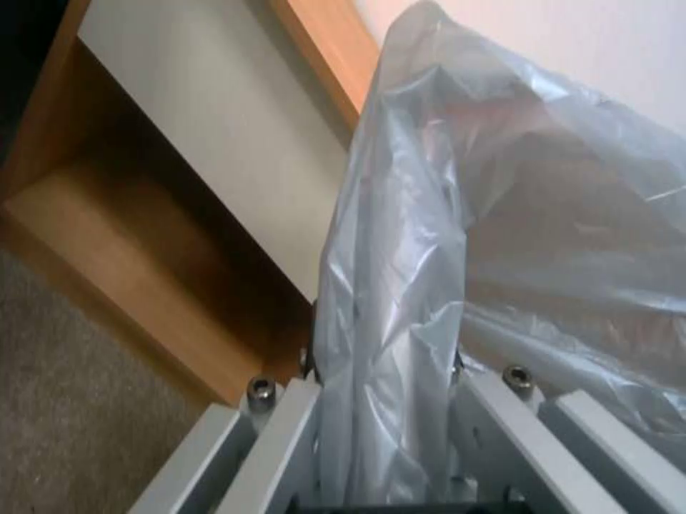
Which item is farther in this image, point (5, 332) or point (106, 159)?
point (106, 159)

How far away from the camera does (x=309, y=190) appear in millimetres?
361

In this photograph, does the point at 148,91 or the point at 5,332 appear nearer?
the point at 148,91

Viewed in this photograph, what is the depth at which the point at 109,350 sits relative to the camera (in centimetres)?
49.1

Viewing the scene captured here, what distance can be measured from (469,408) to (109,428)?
0.514m

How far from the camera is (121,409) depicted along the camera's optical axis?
1.554 feet

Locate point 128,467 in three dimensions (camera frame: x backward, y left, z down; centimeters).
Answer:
(-44.2, 27.6, 20.0)

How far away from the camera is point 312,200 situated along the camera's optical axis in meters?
0.365

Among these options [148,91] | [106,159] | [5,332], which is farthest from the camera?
[106,159]

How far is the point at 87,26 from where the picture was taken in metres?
0.305

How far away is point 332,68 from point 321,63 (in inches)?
0.42

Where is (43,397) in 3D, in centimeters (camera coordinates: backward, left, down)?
(-41.4, 36.3, 12.5)

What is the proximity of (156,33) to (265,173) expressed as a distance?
0.430 feet

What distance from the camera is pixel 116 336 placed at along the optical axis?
498 mm

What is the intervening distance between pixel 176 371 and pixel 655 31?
2.822ft

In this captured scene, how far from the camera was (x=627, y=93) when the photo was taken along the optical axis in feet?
1.979

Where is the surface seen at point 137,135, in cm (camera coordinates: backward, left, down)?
(-59.4, 35.5, -16.2)

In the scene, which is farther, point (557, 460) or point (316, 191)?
point (316, 191)

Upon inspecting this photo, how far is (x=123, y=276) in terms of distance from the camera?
1.582ft

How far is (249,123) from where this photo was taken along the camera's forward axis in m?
0.334

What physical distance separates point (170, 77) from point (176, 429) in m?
0.385

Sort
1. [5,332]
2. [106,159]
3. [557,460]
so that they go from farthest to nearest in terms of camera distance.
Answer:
[106,159], [5,332], [557,460]

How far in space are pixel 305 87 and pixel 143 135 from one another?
1.415 ft
